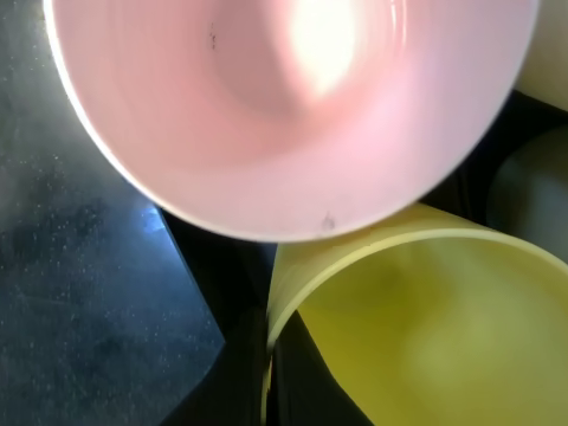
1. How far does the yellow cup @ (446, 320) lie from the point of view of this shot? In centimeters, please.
14.1 centimeters.
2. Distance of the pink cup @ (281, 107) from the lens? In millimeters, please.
135 millimeters.
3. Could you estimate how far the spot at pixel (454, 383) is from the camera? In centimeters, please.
12.7 centimeters.
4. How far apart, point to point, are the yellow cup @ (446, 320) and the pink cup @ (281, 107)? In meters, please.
0.095 meters.
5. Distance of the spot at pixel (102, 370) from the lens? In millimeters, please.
186 millimeters.
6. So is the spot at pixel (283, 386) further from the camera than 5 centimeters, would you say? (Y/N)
Y.
